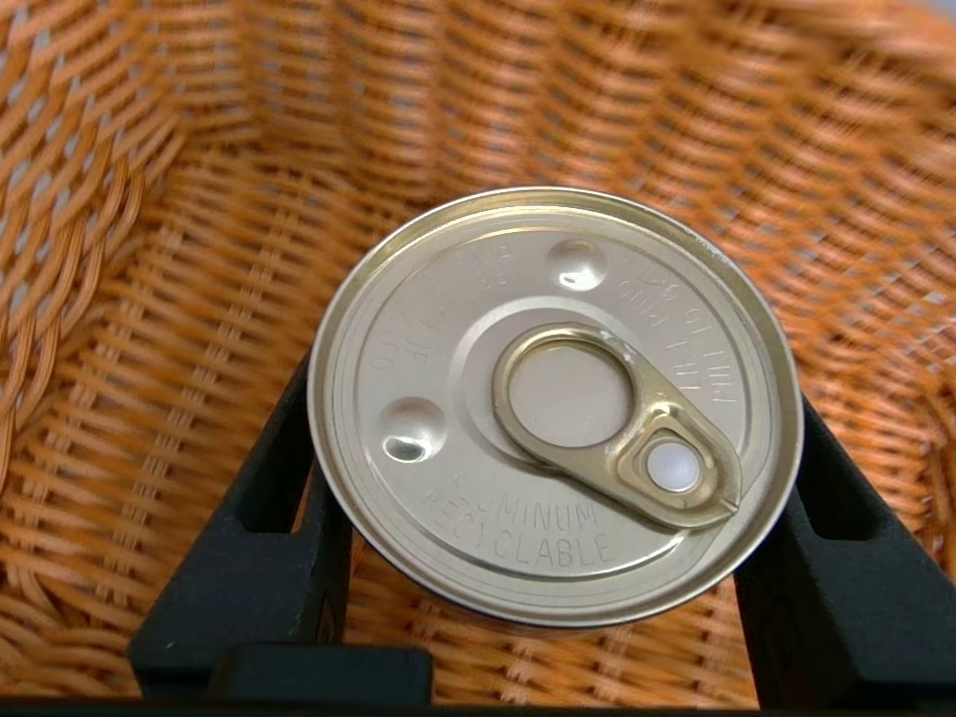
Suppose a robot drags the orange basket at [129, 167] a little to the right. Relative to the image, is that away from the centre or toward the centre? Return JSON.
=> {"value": "toward the centre"}
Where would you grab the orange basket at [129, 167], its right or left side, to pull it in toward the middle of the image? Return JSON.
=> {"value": "right"}
